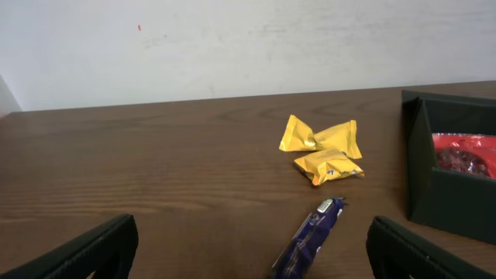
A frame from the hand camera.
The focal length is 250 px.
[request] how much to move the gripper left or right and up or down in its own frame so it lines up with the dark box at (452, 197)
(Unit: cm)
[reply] In gripper coordinates, pointing the fingers straight at the dark box at (452, 197) calls for a shift of 19.6 cm to the right and 8.3 cm down.
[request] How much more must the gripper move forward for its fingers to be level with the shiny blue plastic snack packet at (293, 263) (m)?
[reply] Close to 0.076 m.
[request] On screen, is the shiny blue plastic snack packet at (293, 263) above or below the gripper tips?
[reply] In the image, the shiny blue plastic snack packet at (293, 263) is below the gripper tips.
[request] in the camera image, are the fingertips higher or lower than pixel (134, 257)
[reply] The fingertips are higher in the camera image.
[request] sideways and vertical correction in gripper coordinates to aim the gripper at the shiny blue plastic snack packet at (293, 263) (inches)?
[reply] Go 1.5 in to the right and 4.6 in down.
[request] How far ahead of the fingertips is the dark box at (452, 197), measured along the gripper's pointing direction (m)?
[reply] Close to 0.121 m.
